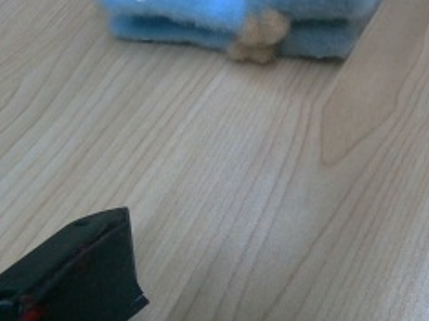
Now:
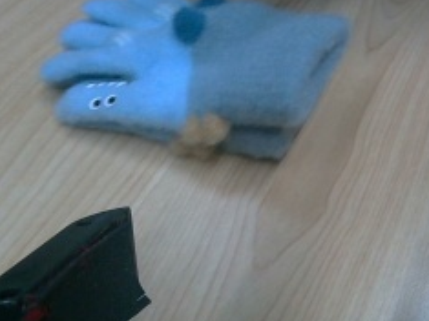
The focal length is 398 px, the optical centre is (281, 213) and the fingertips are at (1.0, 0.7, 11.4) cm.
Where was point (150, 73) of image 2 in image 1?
out of view
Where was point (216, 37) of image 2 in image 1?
out of view
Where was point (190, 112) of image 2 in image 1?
[248, 7]
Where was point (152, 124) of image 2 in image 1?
[208, 23]
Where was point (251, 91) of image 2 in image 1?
out of view
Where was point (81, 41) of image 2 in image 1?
out of view
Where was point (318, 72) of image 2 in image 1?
out of view
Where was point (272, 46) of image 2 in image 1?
out of view
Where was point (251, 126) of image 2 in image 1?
[312, 20]
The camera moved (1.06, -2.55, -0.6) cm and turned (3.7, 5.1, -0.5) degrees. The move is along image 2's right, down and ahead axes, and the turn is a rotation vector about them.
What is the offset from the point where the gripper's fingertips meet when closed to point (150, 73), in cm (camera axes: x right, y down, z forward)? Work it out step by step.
Match in image 1: out of view, so can't triangulate
Depth ≈ 15.9 cm
Right of the camera = (x - centre x) × depth / focal length = (150 - 281) × 15.9 / 398 = -5.2 cm
Down from the camera = (y - centre y) × depth / focal length = (73 - 213) × 15.9 / 398 = -5.6 cm
From the fingertips = (right, down, depth) - fingertips = (-5.2, -5.6, 15.9) - (1.0, 0.7, 11.4) = (-6.2, -6.3, 4.5) cm
Would closing now pinch that exact spot? no
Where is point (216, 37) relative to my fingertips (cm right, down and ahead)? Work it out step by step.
Match in image 1: out of view, so can't triangulate
Depth ≈ 15.3 cm
Right of the camera = (x - centre x) × depth / focal length = (216 - 281) × 15.3 / 398 = -2.5 cm
Down from the camera = (y - centre y) × depth / focal length = (37 - 213) × 15.3 / 398 = -6.8 cm
From the fingertips = (right, down, depth) - fingertips = (-2.5, -6.8, 15.3) - (1.0, 0.7, 11.4) = (-3.5, -7.5, 3.9) cm
Would closing now pinch that exact spot? no
